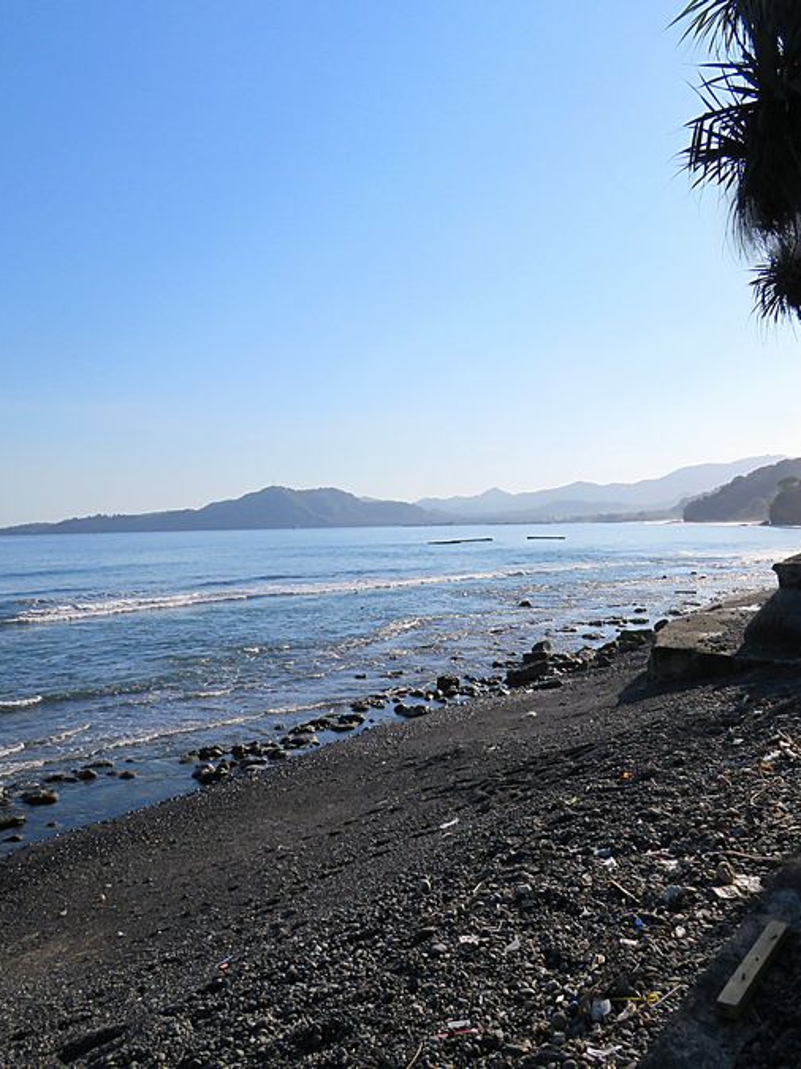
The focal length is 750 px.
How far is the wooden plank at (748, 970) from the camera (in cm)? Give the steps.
Opposite edges: (781, 920), (724, 1009)
Actual span ≈ 33.5 cm
Span in pixels = √((781 − 724)² + (1009 − 920)²) = 106 px
Distance from the camera = focal length × actual span / span in pixels = 750 × 33.5 / 106 = 237.0 cm
